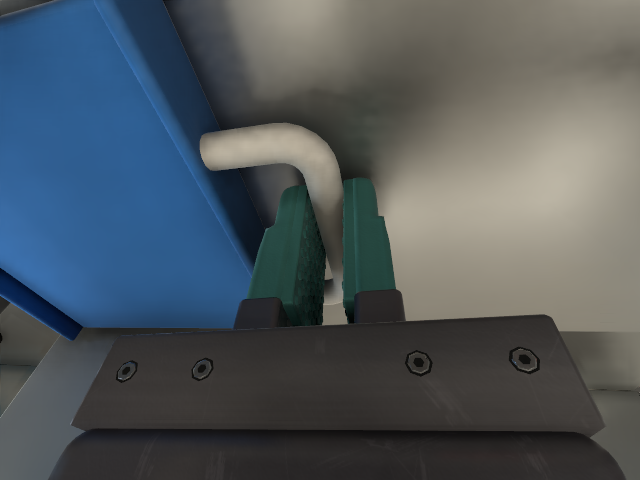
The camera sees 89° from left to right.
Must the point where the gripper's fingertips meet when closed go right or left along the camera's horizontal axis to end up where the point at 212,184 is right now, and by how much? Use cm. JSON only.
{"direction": "left", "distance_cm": 4.1}

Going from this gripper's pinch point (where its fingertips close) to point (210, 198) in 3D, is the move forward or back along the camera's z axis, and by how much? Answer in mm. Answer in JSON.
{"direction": "back", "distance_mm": 23}

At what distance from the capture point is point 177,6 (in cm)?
9.1

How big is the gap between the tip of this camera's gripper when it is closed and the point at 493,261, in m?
0.079

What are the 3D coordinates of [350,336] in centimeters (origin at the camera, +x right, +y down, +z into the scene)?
(0.6, 2.0, 6.5)

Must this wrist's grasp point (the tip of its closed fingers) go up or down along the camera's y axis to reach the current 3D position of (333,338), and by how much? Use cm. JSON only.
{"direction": "down", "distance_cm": 2.8}

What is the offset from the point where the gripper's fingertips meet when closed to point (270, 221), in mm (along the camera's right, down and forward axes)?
(-28, 0, 17)

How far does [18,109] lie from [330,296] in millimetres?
133

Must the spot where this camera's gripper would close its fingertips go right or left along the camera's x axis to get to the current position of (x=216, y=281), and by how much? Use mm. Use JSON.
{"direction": "left", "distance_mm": 59}

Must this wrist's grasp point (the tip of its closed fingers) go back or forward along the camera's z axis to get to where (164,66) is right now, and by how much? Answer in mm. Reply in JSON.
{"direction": "back", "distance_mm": 45}

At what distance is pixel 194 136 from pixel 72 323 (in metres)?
0.206

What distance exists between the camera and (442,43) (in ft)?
0.294

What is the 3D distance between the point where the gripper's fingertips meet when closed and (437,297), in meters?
0.083

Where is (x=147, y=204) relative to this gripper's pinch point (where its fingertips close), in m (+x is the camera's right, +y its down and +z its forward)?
(-0.077, -0.006, 0.001)

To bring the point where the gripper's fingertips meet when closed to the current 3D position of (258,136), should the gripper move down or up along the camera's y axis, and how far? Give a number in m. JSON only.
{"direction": "up", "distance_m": 0.022}

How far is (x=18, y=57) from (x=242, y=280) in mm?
113

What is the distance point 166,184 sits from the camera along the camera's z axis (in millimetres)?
123

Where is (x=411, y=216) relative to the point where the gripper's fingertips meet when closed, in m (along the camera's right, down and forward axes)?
(0.033, -0.002, 0.005)

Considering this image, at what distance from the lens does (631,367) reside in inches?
11.85

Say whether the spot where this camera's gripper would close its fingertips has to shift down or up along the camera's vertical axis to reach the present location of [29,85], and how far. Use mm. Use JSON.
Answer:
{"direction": "up", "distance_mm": 40}
